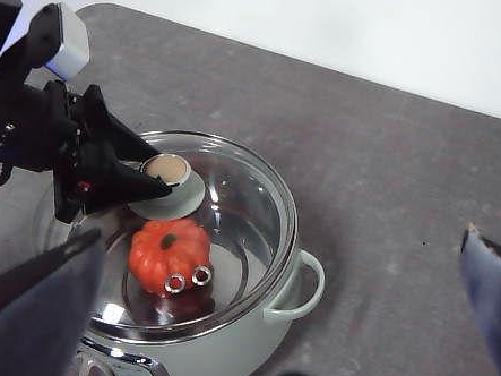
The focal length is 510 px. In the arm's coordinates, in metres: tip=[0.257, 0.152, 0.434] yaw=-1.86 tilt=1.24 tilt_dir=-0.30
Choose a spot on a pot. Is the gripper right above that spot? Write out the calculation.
Pot: at (221, 361)
Going straight down, the gripper lands: below the image
Error right in the image ≈ -0.038 m
Error up in the image ≈ 0.131 m
Image right, in the arm's axes = (cos(yaw), sin(yaw)) = (cos(-1.86), sin(-1.86)) = (-0.285, -0.958)
Image up, in the arm's axes = (-sin(yaw), cos(yaw)) = (0.958, -0.285)
Move = error right × image right + error up × image up = -0.038 × (-0.285, -0.958) + 0.131 × (0.958, -0.285) = (0.136, -0.001) m
Target = tip + move = (0.257, 0.152) + (0.136, -0.001) = (0.393, 0.151) m
Distance to move = √(0.136² + (-0.001)²) = 0.136 m
Lined up (within 0.02 m)? 0.136 ≥ 0.02, so no
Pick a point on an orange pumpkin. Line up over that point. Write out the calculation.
Orange pumpkin: at (170, 253)
Going straight down, the gripper lands: below the image
Error right in the image ≈ -0.095 m
Error up in the image ≈ 0.225 m
Image right, in the arm's axes = (cos(yaw), sin(yaw)) = (cos(-1.86), sin(-1.86)) = (-0.285, -0.958)
Image up, in the arm's axes = (-sin(yaw), cos(yaw)) = (0.958, -0.285)
Move = error right × image right + error up × image up = -0.095 × (-0.285, -0.958) + 0.225 × (0.958, -0.285) = (0.243, 0.027) m
Target = tip + move = (0.257, 0.152) + (0.243, 0.027) = (0.500, 0.179) m
Distance to move = √(0.243² + 0.027²) = 0.244 m
Lined up before the move (within 0.02 m)? 0.244 ≥ 0.02, so no
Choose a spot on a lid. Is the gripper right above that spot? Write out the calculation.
Lid: at (248, 202)
Going straight down, the gripper lands: below the image
Error right in the image ≈ -0.025 m
Error up in the image ≈ 0.311 m
Image right, in the arm's axes = (cos(yaw), sin(yaw)) = (cos(-1.86), sin(-1.86)) = (-0.285, -0.958)
Image up, in the arm's axes = (-sin(yaw), cos(yaw)) = (0.958, -0.285)
Move = error right × image right + error up × image up = -0.025 × (-0.285, -0.958) + 0.311 × (0.958, -0.285) = (0.305, -0.065) m
Target = tip + move = (0.257, 0.152) + (0.305, -0.065) = (0.562, 0.087) m
Distance to move = √(0.305² + (-0.065)²) = 0.312 m
Lined up (within 0.02 m)? 0.312 ≥ 0.02, so no
